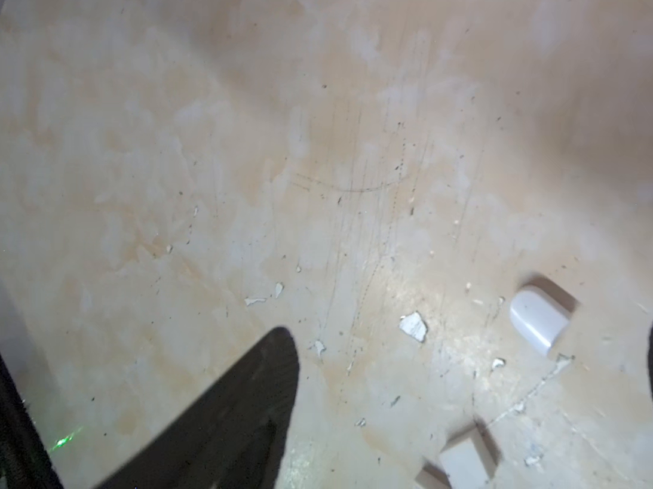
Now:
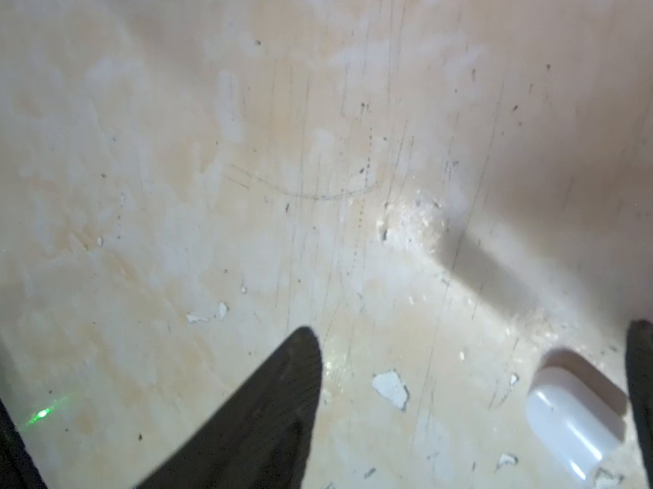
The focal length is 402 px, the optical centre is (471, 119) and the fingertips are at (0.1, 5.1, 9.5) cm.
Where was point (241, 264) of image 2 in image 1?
[298, 249]
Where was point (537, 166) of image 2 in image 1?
[513, 154]
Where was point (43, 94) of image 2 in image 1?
[131, 133]
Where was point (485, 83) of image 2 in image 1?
[480, 105]
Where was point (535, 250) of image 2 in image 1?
[512, 208]
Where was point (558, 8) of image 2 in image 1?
[522, 59]
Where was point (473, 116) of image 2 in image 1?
[472, 126]
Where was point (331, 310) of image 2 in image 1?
[370, 273]
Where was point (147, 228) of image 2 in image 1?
[217, 231]
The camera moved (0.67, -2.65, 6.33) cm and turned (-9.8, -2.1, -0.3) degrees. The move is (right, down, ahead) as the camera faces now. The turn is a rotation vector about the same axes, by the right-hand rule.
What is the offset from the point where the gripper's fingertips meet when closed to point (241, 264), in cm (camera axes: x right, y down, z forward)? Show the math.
Same point in image 1: (298, 249)
Lens distortion: small
With the camera's turn undone = (298, 249) rotated by (9.8, 2.1, 0.3) degrees = (321, 174)
Shift in y = 174 − 264 = -90 px
Pixels from centre = 174 − 119 = 55 px
Depth = (focal length × move down − pixels from centre × move ahead) / shift = (402 × (-2.65) − 55 × 6.33) / (-90) = (-1065.3 − 348.15) / (-90) = -1413.45 / (-90) = 15.7 cm
Right of the camera ≈ -8.9 cm
Down from the camera ≈ 5.4 cm
From the fingertips = (right, down, depth) − fingertips = (-8.9, 5.4, 15.7) − (0.1, 5.1, 9.5) = (-9.0, 0.3, 6.2) cm
Would closing now pinch that exact spot? no
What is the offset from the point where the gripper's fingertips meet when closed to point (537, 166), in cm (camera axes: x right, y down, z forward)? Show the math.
Same point in image 1: (513, 154)
Lens distortion: small
With the camera's turn undone = (513, 154) rotated by (9.8, 2.1, 0.3) degrees = (528, 85)
Shift in y = 85 − 166 = -81 px
Pixels from centre = 85 − 119 = -34 px
Depth = (focal length × move down − pixels from centre × move ahead) / shift = (402 × (-2.65) − (-34) × 6.33) / (-81) = (-1065.3 − (-215.22)) / (-81) = -850.08 / (-81) = 10.5 cm
Right of the camera = (x − centre x) × depth / focal length = (537 − 471) × 10.5 / 402 = 1.7 cm
Down from the camera = (y − centre y) × depth / focal length = (166 − 119) × 10.5 / 402 = 1.2 cm
From the fingertips = (right, down, depth) − fingertips = (1.7, 1.2, 10.5) − (0.1, 5.1, 9.5) = (1.6, -3.9, 1.0) cm
Would closing now pinch that exact spot? no
